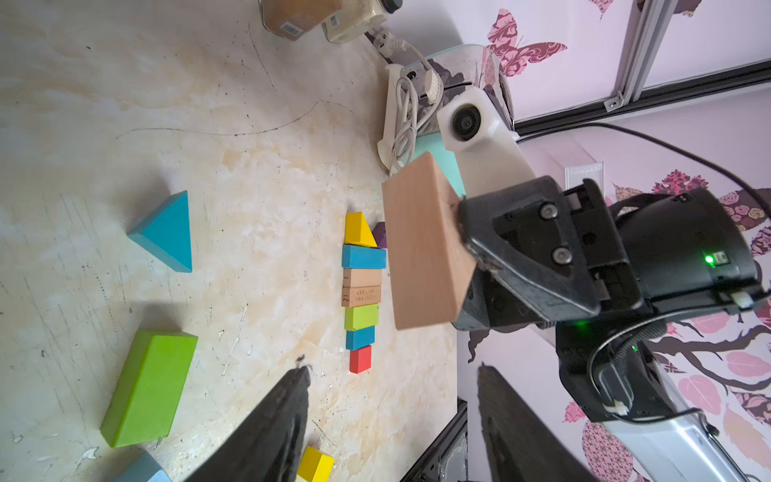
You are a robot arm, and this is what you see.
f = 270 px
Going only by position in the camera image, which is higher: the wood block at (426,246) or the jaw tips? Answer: the wood block at (426,246)
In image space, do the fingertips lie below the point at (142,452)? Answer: no
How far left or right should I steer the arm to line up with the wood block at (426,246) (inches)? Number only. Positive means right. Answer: +0.5
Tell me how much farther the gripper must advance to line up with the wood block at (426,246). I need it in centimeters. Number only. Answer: 1.6
